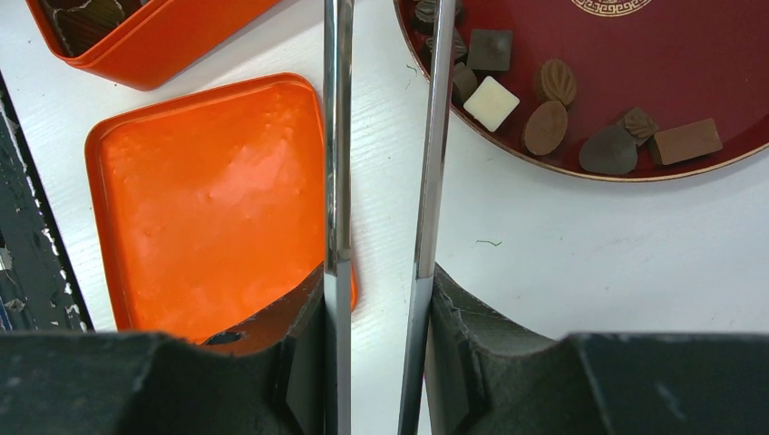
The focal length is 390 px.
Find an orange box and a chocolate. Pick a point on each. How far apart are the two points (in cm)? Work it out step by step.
Orange box: at (174, 29), depth ≈ 25.9 cm
Chocolate: at (685, 142), depth ≈ 24.3 cm
Gap in the image plane ≈ 33.7 cm
Depth gap = 25.9 − 24.3 = 1.6 cm
Total distance = √(gap in the image plane² + depth gap²) = √(33.7² + 1.6²) = 33.7 cm
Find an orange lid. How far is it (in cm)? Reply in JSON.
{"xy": [204, 162], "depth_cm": 29.7}
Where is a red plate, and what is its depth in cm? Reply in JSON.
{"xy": [668, 56], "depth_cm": 25.9}
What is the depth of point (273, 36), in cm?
29.5
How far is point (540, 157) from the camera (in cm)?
25.7
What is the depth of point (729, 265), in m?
0.256
